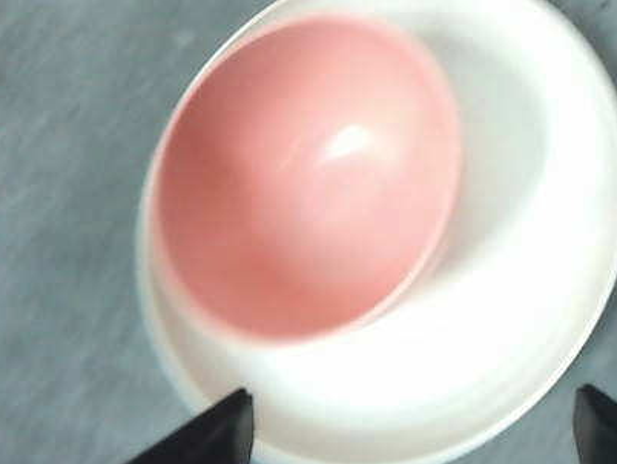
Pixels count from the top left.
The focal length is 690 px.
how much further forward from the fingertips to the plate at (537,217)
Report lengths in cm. 14.8cm
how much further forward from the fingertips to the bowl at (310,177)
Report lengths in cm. 19.0cm
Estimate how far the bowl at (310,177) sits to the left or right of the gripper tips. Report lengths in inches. left: 1.8in
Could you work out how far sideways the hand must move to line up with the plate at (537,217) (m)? right: 0.048m
